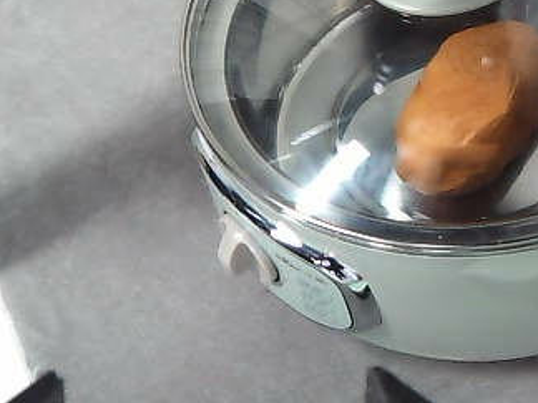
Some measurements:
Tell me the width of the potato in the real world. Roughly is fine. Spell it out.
Six centimetres
